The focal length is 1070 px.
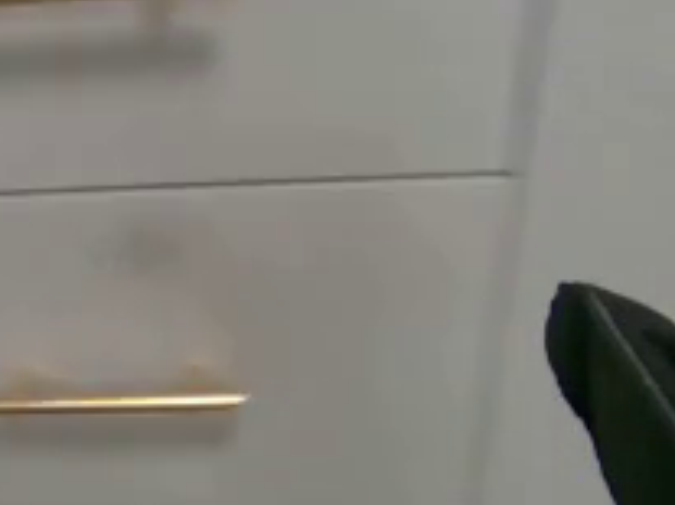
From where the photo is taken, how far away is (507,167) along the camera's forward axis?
512 millimetres

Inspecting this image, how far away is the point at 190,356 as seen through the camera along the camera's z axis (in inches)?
22.16

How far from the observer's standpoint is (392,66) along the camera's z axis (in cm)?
48.1

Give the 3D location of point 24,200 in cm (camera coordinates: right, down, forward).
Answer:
(-15.0, -2.6, 49.9)

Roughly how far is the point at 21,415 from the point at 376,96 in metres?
0.255

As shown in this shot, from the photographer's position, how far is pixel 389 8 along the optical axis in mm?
465

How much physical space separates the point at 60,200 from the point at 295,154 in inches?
4.43

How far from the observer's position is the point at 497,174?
516 mm

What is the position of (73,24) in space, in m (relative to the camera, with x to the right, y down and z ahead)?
(-0.113, -0.099, 0.454)

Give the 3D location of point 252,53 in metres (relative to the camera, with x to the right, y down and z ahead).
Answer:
(-0.038, -0.085, 0.470)

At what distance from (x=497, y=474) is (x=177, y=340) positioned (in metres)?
0.199

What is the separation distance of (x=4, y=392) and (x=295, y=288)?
174 millimetres

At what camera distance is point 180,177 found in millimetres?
500

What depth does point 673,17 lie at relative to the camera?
481mm

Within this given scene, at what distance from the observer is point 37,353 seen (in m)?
0.554

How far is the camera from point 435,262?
0.540 metres

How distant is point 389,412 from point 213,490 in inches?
4.52

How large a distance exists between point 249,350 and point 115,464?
4.58 inches
